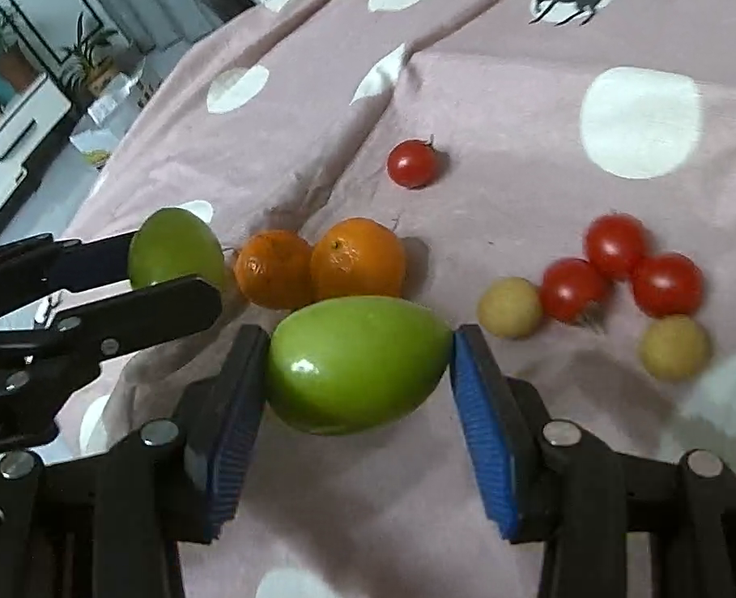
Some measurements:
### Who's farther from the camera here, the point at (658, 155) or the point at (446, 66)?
The point at (446, 66).

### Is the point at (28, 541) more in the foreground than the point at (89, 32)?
Yes.

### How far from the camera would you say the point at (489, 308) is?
Around 20.5 centimeters.

